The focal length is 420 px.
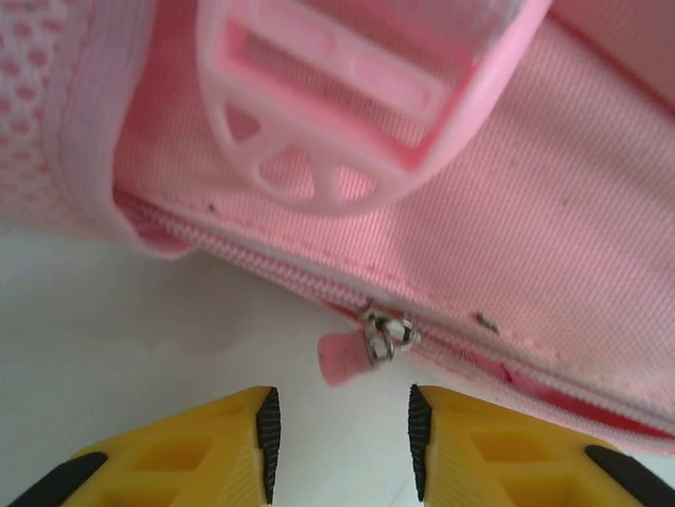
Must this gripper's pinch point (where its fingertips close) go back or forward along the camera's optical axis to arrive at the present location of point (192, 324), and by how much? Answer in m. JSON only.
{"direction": "forward", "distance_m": 0.040}

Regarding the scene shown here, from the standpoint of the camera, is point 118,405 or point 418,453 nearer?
point 418,453

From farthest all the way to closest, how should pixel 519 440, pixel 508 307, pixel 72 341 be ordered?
pixel 72 341 > pixel 508 307 > pixel 519 440

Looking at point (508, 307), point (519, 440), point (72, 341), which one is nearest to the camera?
point (519, 440)

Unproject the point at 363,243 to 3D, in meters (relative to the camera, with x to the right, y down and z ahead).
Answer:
(0.005, -0.002, 0.089)

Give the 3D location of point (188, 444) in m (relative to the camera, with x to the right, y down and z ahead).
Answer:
(-0.026, 0.033, 0.071)

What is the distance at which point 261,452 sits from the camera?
7.7 centimetres

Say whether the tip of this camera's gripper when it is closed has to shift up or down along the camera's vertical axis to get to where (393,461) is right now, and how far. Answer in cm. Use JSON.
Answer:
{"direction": "down", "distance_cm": 3.8}

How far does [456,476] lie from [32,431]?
0.369ft

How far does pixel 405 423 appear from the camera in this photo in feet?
0.490

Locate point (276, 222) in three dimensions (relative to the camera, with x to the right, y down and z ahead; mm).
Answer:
(-13, -6, 87)

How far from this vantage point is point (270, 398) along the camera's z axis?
0.280 ft

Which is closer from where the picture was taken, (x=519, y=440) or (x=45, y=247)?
(x=519, y=440)

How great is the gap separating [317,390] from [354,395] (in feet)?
0.045

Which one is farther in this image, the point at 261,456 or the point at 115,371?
the point at 115,371

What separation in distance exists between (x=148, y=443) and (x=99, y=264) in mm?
81

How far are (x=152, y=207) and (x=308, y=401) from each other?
0.279 ft

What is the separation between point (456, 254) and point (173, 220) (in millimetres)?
60

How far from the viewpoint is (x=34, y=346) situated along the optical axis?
11.6 centimetres

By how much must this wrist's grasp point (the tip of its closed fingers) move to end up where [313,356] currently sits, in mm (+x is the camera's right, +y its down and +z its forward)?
(-10, 2, 51)

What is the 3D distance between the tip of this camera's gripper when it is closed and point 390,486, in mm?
67

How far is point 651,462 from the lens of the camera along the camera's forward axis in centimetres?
18.3

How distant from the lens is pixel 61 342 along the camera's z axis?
11.9 cm

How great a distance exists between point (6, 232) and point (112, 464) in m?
0.098

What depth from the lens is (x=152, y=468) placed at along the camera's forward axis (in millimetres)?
63

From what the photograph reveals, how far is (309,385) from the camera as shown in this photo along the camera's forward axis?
141 mm

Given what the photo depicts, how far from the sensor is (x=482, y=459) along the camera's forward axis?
61 millimetres
